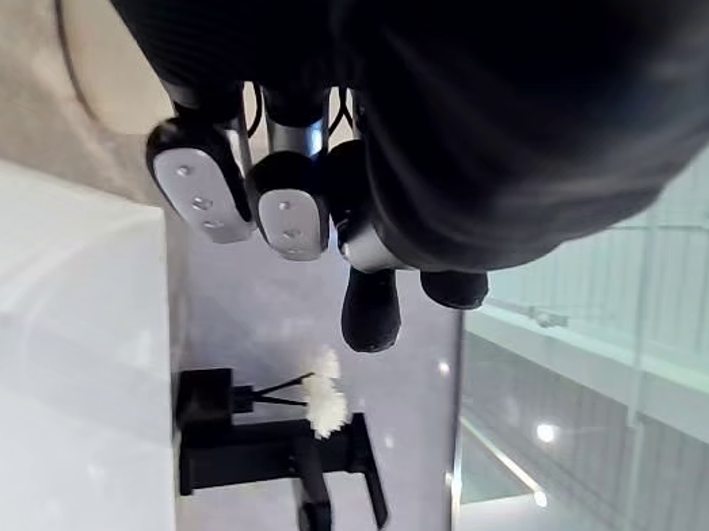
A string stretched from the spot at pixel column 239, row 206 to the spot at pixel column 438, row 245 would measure 54 millimeters.
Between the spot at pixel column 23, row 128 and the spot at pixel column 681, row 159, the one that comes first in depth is the spot at pixel column 681, row 159.
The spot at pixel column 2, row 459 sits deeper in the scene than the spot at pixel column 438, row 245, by 167 millimeters.
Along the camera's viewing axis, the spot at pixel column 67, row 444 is 267 millimeters out.
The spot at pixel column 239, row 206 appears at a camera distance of 107 millimeters.
